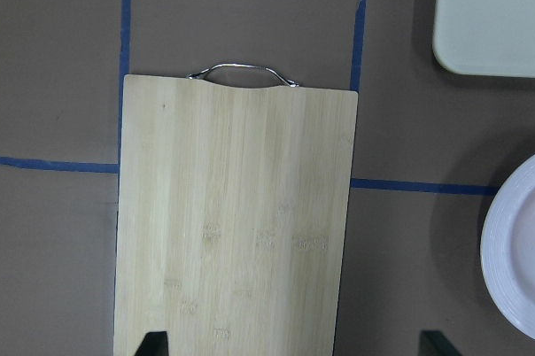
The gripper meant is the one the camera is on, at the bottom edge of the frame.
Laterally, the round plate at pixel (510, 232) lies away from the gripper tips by twenty-four centimetres to the right.
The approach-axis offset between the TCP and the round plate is twenty-six centimetres.
